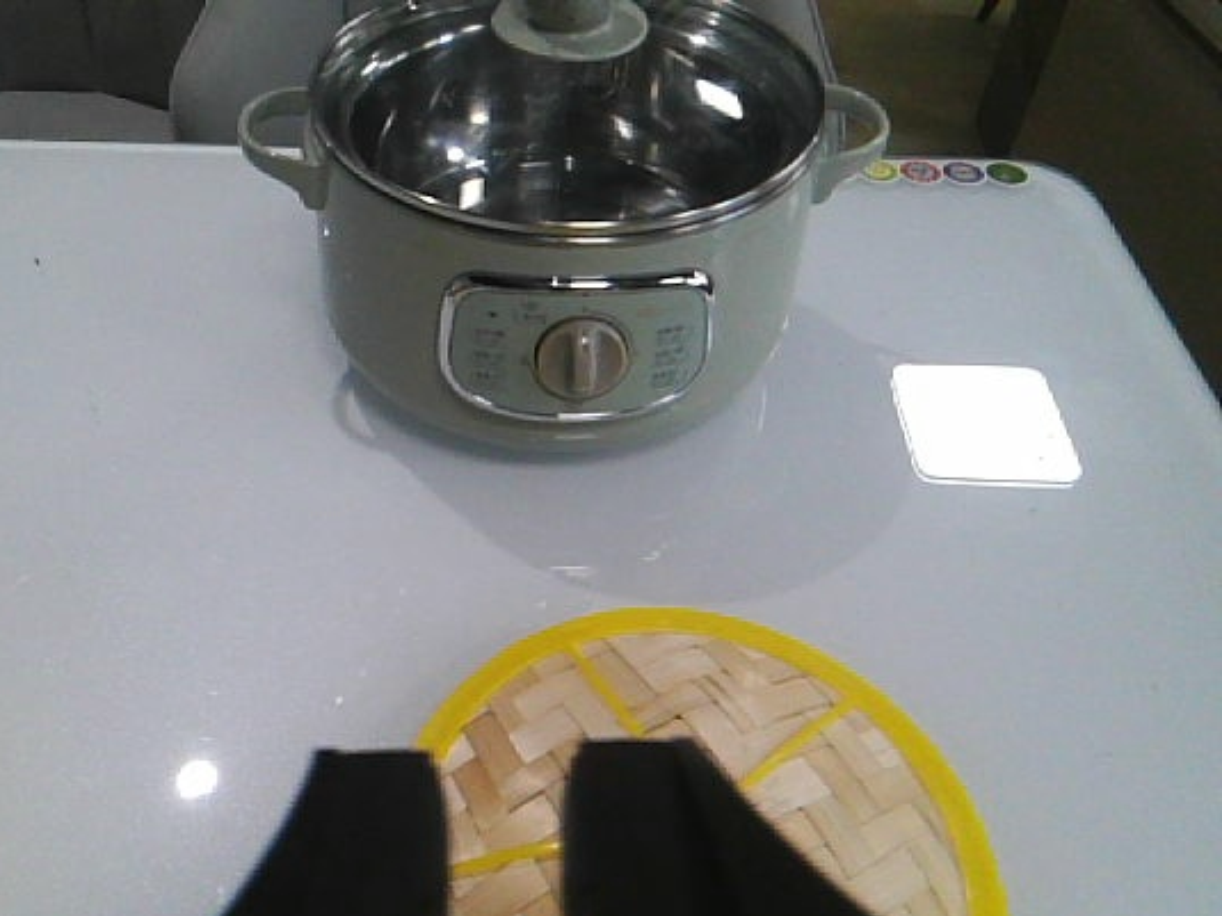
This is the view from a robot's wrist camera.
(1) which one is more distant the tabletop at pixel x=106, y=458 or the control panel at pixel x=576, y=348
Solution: tabletop
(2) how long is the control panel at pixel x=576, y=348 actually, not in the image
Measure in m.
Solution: 0.120
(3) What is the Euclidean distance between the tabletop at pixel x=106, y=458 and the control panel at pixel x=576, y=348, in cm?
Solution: 24.8
